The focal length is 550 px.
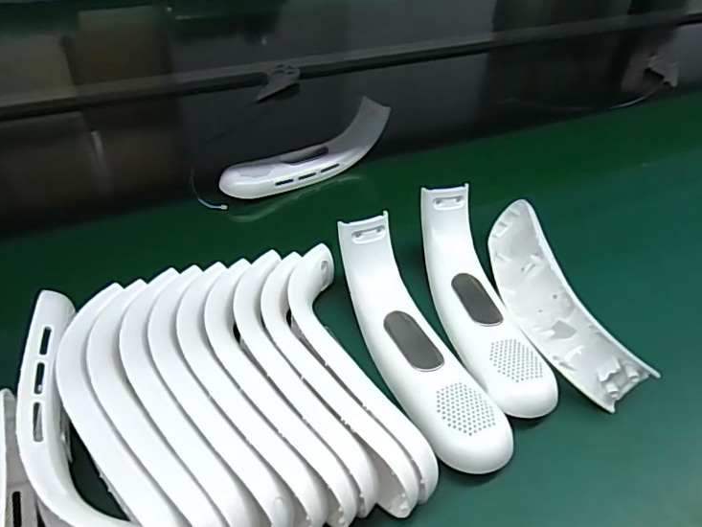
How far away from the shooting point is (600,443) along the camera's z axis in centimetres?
35.4

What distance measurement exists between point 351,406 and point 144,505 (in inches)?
4.53

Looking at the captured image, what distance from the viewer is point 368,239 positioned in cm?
42.4

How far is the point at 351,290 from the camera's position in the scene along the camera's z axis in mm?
426

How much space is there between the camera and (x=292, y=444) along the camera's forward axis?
0.942 ft

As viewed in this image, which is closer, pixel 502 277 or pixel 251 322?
pixel 251 322

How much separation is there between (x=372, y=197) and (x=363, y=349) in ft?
0.941

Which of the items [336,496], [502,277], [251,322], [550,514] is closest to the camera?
[336,496]

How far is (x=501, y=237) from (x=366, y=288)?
0.158 meters

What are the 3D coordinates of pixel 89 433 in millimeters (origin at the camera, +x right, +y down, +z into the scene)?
(-136, 88, 284)

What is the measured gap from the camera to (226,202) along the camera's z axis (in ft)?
1.832

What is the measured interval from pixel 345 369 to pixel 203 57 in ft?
4.151

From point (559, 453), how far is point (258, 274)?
0.233 m

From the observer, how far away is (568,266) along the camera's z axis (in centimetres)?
50.2

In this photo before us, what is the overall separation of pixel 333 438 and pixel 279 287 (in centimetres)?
12.9

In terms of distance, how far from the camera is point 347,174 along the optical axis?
62.5cm

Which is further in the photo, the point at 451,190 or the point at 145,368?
the point at 451,190

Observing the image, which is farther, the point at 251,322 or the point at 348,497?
the point at 251,322

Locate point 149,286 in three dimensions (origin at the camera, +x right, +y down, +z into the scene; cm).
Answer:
(-14.0, 1.6, 38.2)

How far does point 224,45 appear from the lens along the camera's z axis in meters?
1.371

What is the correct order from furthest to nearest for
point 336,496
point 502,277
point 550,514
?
point 502,277
point 550,514
point 336,496

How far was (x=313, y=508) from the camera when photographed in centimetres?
27.3

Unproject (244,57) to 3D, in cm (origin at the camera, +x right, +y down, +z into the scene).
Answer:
(-27.1, -52.5, 140.1)
